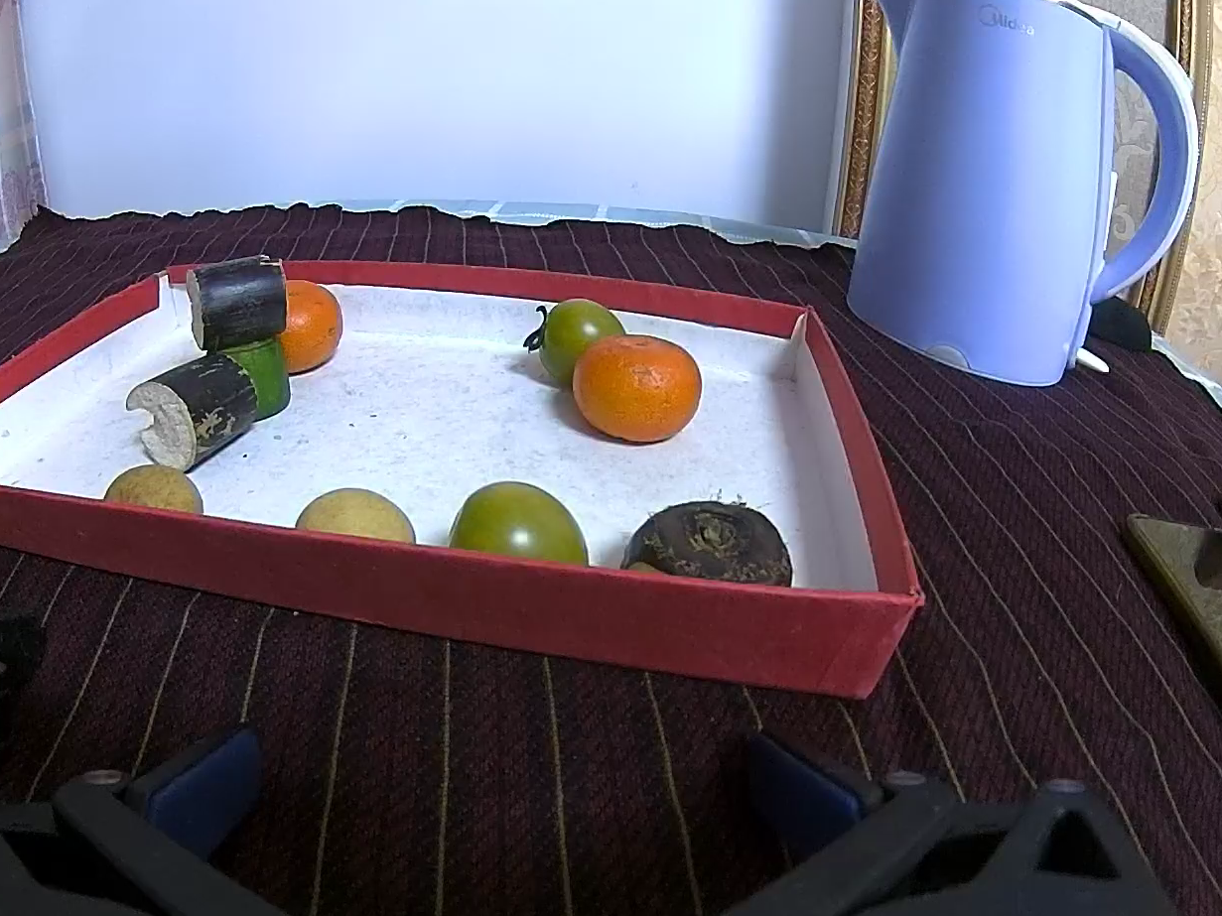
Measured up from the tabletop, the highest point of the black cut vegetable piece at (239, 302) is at 57mm.
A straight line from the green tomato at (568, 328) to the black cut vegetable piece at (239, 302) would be 123mm long.
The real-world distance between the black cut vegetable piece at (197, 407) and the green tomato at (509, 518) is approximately 126mm.
